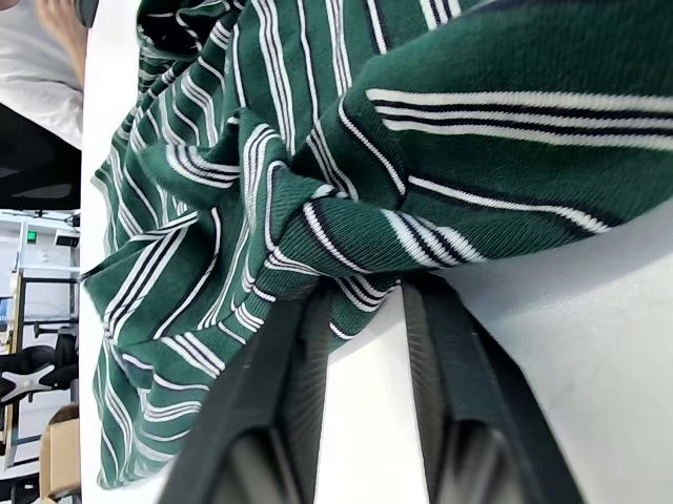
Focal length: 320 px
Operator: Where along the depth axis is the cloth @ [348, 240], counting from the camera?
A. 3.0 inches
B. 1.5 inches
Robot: A
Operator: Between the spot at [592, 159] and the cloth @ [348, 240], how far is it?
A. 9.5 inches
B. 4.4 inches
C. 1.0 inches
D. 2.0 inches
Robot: D
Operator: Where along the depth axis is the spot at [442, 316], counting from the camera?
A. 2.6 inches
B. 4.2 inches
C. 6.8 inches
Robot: A
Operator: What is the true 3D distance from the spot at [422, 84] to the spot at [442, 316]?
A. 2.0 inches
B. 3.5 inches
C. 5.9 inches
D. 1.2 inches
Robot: A
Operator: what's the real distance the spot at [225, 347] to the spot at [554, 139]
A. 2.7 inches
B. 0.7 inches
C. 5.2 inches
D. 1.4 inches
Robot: C
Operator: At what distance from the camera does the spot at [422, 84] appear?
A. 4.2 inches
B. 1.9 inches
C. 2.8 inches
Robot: C
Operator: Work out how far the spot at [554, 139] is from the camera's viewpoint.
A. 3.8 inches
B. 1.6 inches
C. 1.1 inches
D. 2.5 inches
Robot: D
